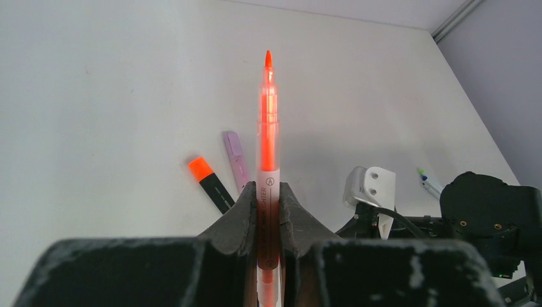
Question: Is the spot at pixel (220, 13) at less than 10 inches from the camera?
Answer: No.

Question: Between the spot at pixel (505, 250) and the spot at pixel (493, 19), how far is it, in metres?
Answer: About 0.836 metres apart.

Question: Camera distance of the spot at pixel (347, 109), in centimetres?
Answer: The depth is 59.6 centimetres.

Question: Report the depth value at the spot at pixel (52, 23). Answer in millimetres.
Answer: I'd say 452 millimetres.

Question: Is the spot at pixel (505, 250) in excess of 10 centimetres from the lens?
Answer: Yes.

